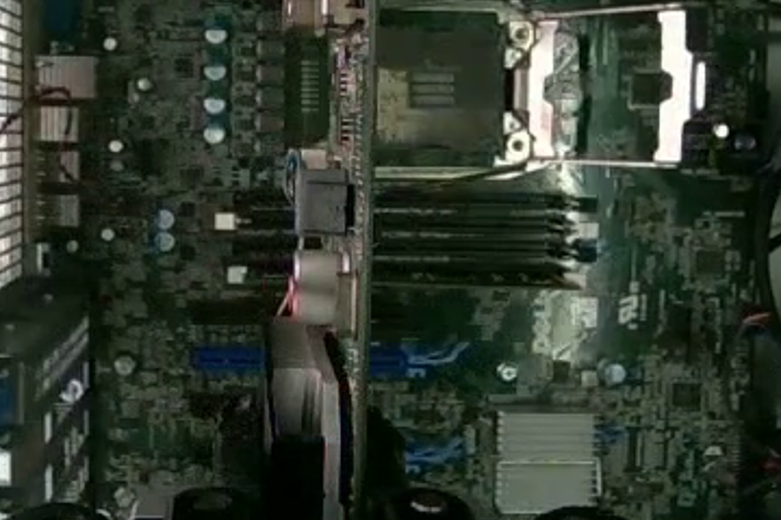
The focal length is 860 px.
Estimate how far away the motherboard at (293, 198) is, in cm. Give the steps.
Real span ≈ 30.0 cm
Endpoints: (41, 189), (748, 215)
Span in pixels = √((748 − 41)² + (215 − 189)²) = 707 px
Depth = focal length × real span / span in pixels = 860 × 30.0 / 707 = 36.5 cm
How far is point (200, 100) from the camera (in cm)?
36.2
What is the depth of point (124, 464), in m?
0.373
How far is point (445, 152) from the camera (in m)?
0.362
